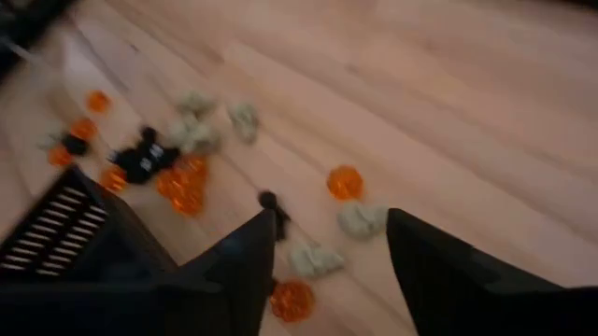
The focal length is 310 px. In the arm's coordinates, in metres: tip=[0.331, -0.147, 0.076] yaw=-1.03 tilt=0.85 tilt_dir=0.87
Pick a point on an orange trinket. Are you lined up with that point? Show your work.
Orange trinket: pixel (346, 181)
Going straight down, the gripper lands at: (367, 258)
Error right in the image ≈ -0.010 m
Error up in the image ≈ 0.048 m
Image right, in the arm's axes = (cos(yaw), sin(yaw)) = (cos(-1.03), sin(-1.03)) = (0.515, -0.857)
Image up, in the arm's axes = (-sin(yaw), cos(yaw)) = (0.857, 0.515)
Move = error right * image right + error up * image up = -0.010 * (0.515, -0.857) + 0.048 * (0.857, 0.515) = (0.036, 0.033) m
Target = tip + move = (0.331, -0.147) + (0.036, 0.033) = (0.367, -0.114) m
Distance to move = sqrt(0.036^2 + 0.033^2) = 0.049 m
Lined up (within 0.02 m)? 0.049 >= 0.02, so no
